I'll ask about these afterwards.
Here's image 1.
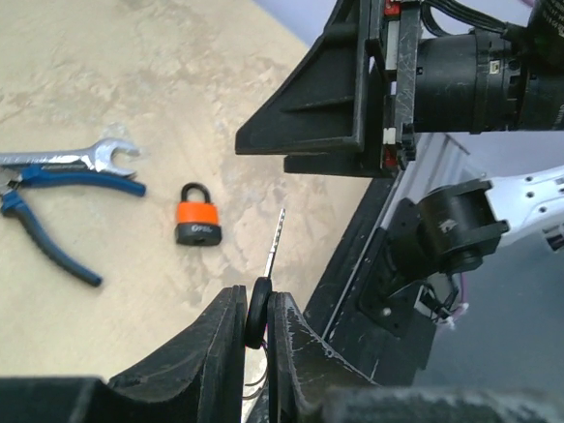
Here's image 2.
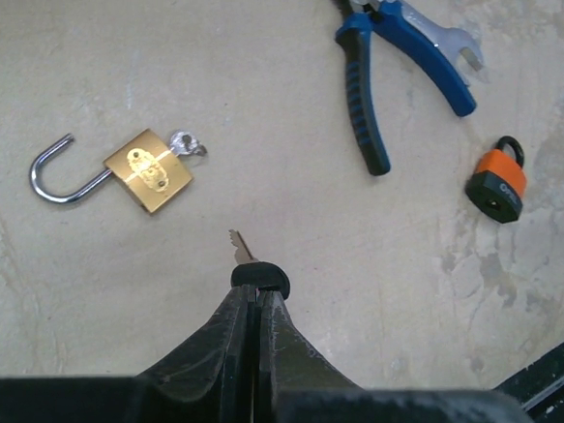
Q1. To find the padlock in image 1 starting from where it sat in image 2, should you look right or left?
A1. left

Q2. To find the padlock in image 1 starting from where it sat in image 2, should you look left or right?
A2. left

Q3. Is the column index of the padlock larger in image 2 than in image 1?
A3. yes

